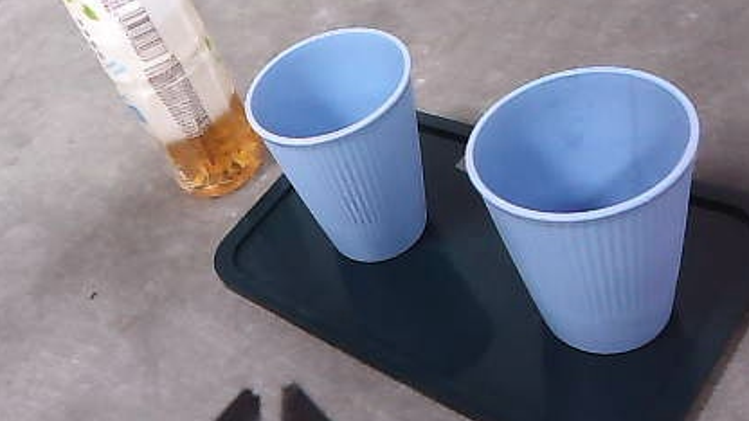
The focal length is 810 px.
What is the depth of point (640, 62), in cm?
47.3
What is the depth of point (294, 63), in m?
0.42
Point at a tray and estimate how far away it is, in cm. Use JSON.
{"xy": [631, 412], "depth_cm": 34.0}
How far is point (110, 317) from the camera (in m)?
0.49
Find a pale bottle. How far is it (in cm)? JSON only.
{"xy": [153, 44], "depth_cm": 43.8}
